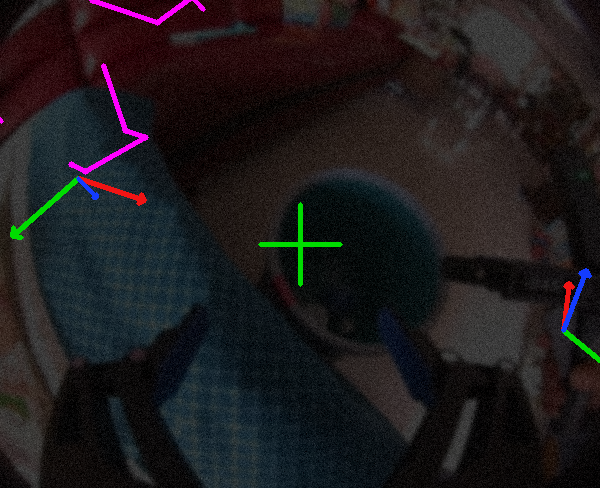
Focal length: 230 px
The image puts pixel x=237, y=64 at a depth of eighteen inches.
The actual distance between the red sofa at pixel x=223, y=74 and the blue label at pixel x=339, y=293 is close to twenty-two inches.
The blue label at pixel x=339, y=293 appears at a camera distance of sixteen inches.
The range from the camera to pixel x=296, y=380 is five inches.
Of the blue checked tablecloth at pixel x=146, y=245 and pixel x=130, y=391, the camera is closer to pixel x=130, y=391.
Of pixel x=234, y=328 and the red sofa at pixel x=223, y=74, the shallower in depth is pixel x=234, y=328.
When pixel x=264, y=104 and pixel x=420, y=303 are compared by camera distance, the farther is pixel x=264, y=104.
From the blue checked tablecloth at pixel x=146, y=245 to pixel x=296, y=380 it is five inches.
